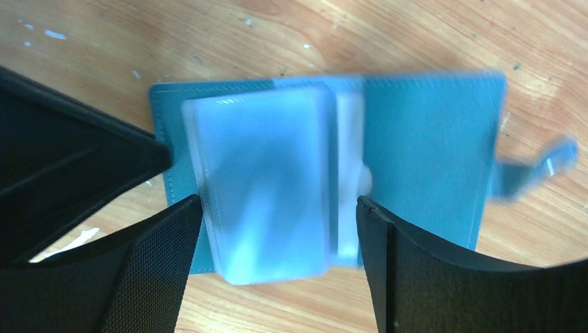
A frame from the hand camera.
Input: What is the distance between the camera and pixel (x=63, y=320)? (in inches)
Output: 2.4 in
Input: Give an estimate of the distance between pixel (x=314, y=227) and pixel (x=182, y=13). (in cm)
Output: 12.0 cm
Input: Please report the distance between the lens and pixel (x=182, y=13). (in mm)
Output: 137 mm
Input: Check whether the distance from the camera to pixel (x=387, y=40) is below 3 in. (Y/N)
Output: N
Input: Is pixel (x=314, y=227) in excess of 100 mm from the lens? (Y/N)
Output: Y
